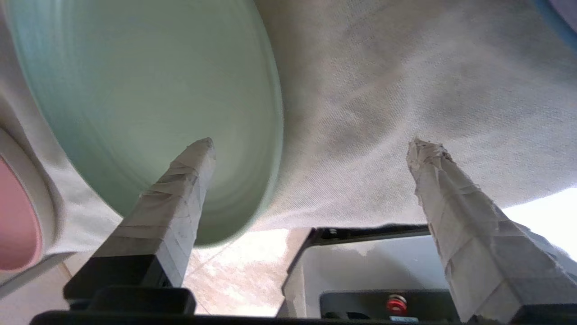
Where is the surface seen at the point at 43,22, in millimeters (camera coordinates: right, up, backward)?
(-137, 78, -157)

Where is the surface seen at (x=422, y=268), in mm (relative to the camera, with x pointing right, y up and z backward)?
(187, -149, -410)

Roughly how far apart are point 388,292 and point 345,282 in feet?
0.231

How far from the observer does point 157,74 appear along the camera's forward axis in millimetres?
162

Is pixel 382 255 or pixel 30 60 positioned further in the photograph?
pixel 382 255

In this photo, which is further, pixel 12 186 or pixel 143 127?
pixel 12 186

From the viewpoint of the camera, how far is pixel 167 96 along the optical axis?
0.168 m

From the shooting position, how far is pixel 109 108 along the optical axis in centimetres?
18.8

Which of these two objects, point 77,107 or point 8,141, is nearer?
point 77,107

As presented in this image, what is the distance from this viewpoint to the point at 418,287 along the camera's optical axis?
429mm

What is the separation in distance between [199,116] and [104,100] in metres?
0.073

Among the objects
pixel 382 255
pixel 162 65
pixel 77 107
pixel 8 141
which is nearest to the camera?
pixel 162 65

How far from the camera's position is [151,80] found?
16.6 centimetres

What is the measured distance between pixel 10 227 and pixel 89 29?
0.901 ft

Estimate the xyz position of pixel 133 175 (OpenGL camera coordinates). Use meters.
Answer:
(-0.114, -0.008, -0.207)

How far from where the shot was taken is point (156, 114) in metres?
0.178

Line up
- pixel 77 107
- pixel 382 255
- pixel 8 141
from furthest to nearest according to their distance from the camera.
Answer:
pixel 382 255 → pixel 8 141 → pixel 77 107

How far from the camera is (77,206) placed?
24.7cm

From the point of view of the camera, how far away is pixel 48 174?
0.799 feet

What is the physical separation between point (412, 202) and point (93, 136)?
0.694 ft

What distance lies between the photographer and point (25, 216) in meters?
0.287

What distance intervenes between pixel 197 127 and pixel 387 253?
362mm

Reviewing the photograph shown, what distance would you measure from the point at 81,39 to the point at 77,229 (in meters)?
0.186
